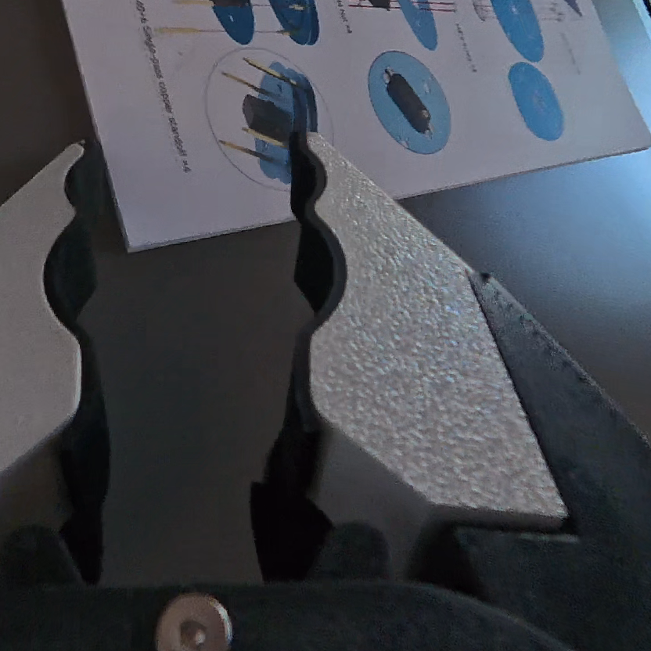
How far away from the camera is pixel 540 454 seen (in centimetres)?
7.8

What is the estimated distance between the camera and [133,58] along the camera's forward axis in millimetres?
153

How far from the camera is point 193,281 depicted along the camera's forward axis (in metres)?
0.16

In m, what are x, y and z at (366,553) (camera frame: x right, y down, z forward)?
(0.003, 0.020, 0.066)

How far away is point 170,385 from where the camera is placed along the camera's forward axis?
0.15m

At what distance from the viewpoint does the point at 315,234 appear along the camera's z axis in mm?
103

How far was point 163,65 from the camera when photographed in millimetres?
158

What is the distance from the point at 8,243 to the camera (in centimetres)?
9.1

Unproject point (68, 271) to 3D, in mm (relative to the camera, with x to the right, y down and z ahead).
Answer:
(-41, -9, 95)

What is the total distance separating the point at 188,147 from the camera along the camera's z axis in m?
0.16

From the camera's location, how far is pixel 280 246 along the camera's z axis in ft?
0.58
